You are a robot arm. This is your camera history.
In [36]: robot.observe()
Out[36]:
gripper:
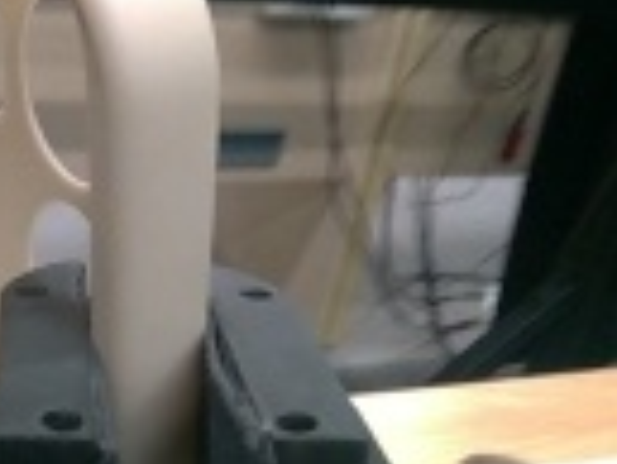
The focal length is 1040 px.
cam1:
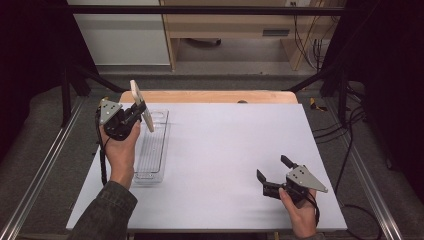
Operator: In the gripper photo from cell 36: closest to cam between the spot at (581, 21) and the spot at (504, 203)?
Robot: The spot at (581, 21).
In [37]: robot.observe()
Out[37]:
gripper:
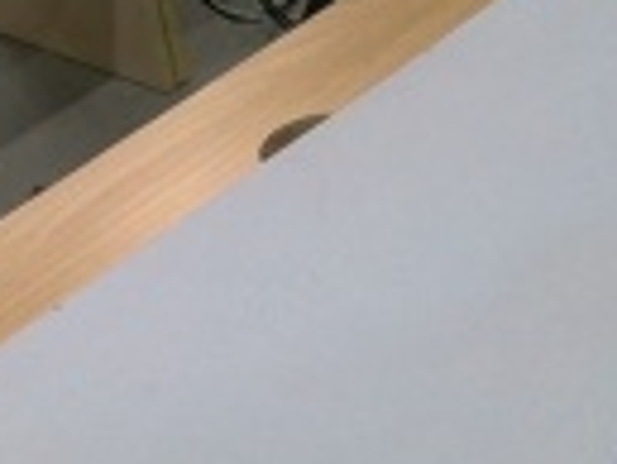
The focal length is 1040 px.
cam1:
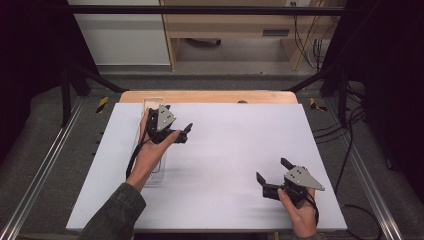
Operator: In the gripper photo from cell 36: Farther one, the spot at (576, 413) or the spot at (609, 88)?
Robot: The spot at (609, 88).
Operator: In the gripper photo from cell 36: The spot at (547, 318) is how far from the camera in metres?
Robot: 1.65 m.
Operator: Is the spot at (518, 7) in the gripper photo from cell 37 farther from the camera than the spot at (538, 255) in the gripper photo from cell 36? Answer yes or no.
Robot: No.
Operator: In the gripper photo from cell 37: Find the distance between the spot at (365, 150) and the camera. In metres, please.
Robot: 0.41 m.
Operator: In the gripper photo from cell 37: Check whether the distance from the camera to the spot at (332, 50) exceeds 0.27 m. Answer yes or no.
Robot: Yes.
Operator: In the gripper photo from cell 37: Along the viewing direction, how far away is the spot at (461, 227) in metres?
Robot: 0.37 m.
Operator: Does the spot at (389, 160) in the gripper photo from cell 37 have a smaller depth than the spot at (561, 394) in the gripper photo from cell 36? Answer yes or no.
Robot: Yes.
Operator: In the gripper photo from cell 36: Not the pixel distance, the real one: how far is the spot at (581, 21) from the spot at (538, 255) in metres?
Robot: 0.35 m.
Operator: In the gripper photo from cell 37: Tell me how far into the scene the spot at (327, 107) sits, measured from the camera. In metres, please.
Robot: 0.49 m.
